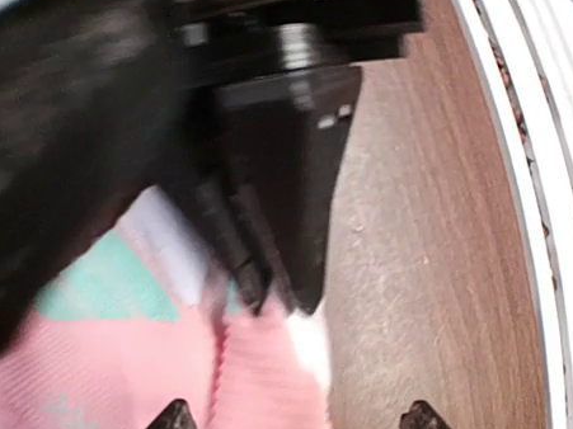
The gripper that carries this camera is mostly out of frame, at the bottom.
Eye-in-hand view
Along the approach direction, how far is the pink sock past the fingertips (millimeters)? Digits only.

43

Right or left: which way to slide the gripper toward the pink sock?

left

